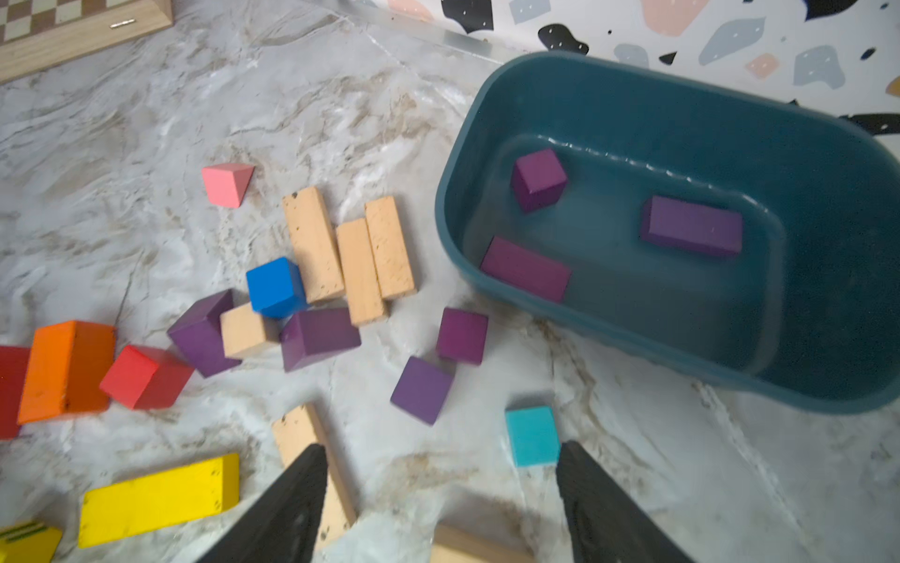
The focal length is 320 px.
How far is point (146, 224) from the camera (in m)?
0.27
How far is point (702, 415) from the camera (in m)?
0.20
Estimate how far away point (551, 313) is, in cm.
16.3
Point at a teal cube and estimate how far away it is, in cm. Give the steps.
Location: (532, 437)
Opposite edges: (510, 440), (557, 433)
Size in pixels = √((557 − 510)² + (440 − 433)²) = 48 px
Actual size ≈ 2.9 cm
Distance from the camera = focal length × actual size / size in pixels = 320 × 2.9 / 48 = 19.3 cm
